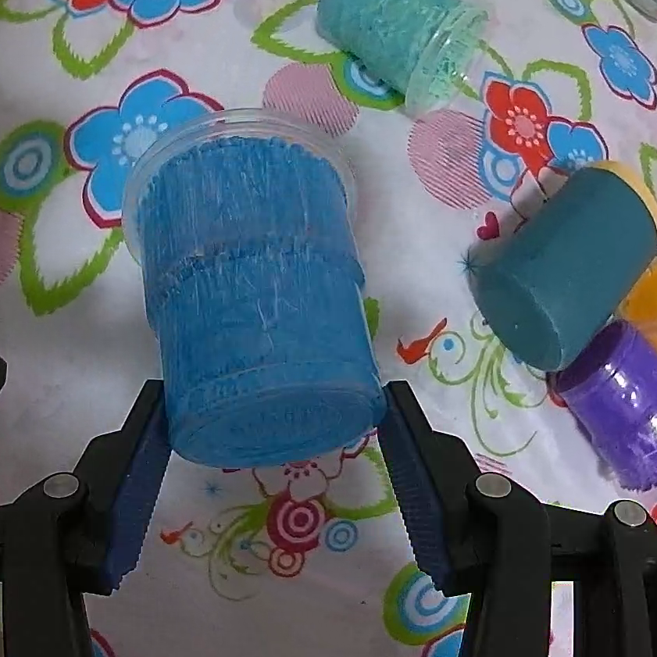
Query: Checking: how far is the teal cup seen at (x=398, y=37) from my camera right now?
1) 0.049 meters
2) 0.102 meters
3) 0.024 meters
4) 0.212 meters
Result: 4)
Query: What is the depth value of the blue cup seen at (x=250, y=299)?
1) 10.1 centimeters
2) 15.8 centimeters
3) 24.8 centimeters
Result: 1)
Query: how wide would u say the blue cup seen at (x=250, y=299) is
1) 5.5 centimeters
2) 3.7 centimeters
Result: 1)
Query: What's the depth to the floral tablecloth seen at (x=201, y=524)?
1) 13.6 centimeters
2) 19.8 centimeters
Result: 2)
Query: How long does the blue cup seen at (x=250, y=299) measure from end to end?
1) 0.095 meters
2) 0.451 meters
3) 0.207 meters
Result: 1)
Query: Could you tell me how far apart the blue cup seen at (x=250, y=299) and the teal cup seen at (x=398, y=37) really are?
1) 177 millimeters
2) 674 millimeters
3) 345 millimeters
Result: 1)
